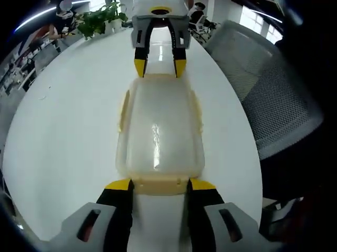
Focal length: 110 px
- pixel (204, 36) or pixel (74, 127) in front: Pixel (74, 127)
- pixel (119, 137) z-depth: 0.143 metres
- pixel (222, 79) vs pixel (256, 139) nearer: Pixel (256, 139)
